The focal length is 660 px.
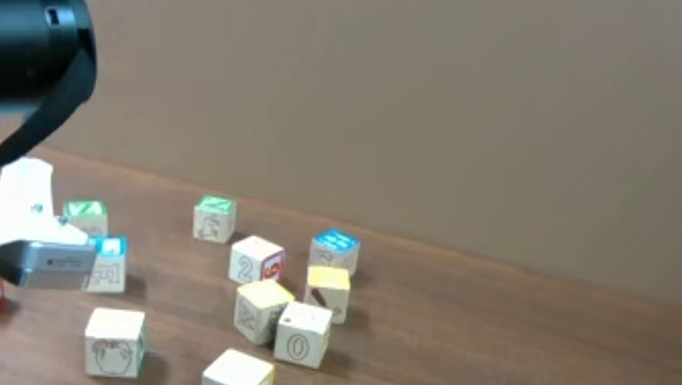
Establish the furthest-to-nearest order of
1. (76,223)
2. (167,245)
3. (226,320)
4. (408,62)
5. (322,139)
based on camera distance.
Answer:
1. (322,139)
2. (408,62)
3. (167,245)
4. (76,223)
5. (226,320)

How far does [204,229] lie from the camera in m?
0.569

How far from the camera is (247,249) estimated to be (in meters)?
0.501

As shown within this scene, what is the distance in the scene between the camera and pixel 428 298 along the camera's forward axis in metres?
0.528

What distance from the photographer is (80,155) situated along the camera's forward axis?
0.717m

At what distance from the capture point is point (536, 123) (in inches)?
22.66

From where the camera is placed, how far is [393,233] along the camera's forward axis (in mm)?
643

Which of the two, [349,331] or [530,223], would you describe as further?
[530,223]

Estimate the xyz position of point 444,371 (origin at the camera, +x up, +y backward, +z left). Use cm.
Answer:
(-12.1, -43.6, -7.0)

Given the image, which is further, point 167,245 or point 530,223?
point 530,223

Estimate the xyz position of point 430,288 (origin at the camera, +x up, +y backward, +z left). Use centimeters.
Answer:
(-8.0, -54.7, -7.5)

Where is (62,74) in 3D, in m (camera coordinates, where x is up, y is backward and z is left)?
(0.046, -0.262, 0.108)

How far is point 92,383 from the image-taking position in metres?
0.375

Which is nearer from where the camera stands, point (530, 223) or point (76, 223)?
point (76, 223)

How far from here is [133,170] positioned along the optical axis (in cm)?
69.8

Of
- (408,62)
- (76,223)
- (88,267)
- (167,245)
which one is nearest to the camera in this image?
(88,267)

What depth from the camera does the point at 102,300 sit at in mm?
460

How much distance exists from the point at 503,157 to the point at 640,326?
184 mm

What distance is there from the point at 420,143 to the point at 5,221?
15.26 inches

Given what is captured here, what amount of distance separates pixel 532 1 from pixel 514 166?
13.9 centimetres

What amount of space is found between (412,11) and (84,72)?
36.7 cm

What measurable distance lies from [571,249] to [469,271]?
98 millimetres

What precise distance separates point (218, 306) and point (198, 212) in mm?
117
